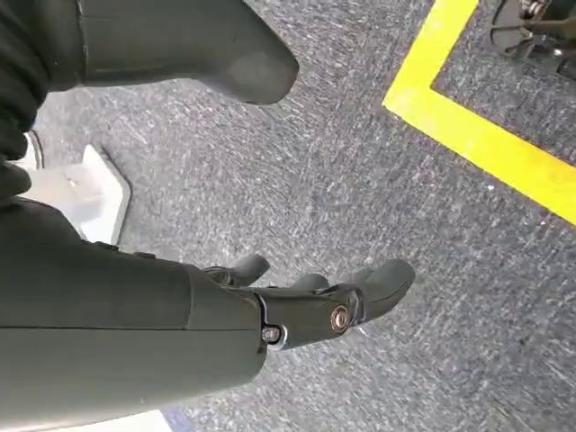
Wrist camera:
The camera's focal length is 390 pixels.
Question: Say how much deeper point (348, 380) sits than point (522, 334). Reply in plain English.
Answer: The front-to-back separation from point (522, 334) back to point (348, 380) is 23.1 centimetres.

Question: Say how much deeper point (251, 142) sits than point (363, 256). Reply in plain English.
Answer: The front-to-back separation from point (363, 256) back to point (251, 142) is 14.5 centimetres.

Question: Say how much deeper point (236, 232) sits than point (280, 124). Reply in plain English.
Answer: The front-to-back separation from point (280, 124) back to point (236, 232) is 13.6 centimetres.

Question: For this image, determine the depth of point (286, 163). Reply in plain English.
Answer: The depth of point (286, 163) is 84.7 centimetres.

